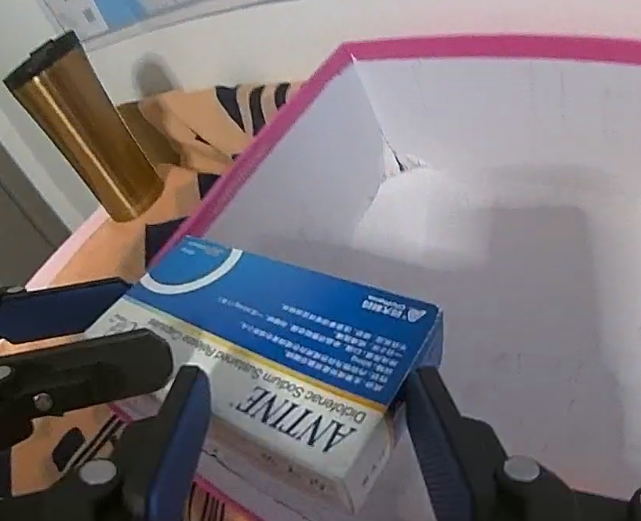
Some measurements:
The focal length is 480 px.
Prompt: How far back from the lens is the gold tumbler at <87, 135>? Answer in inches.
Response: 15.9 in

Prompt: How far back from the lens is point <441, 275>? Answer in inches.
Response: 10.6 in

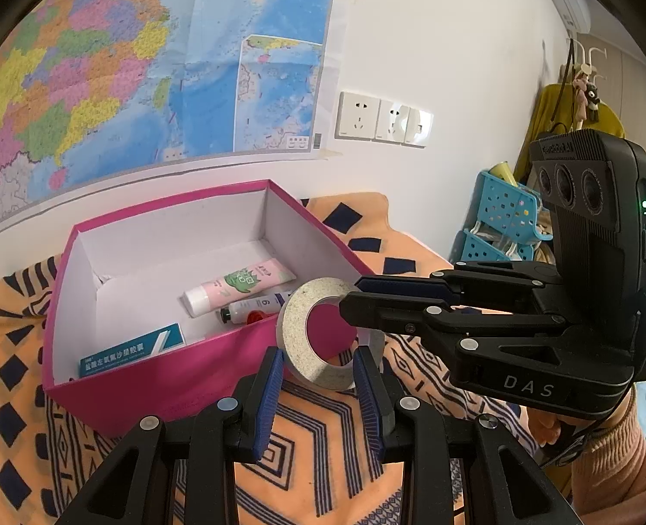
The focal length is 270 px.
Prompt: How far back from the lens is the grey tape roll at <318, 334>? Answer in inches.
Response: 8.9 in

Prompt: How far back from the lens is point <207, 94>? Answer in inches.
Response: 11.2 in

